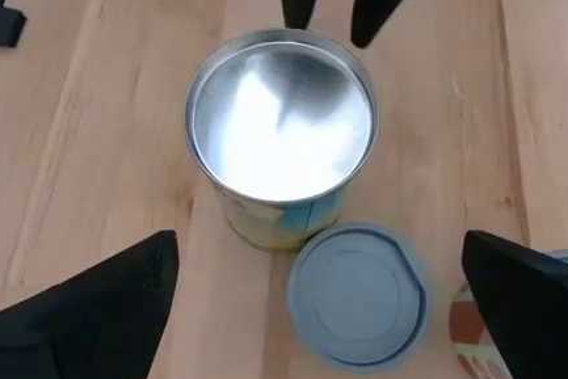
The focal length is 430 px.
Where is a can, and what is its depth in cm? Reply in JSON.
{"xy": [282, 102], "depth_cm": 14.8}
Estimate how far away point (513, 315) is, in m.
0.09
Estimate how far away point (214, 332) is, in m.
0.21
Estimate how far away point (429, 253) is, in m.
0.23
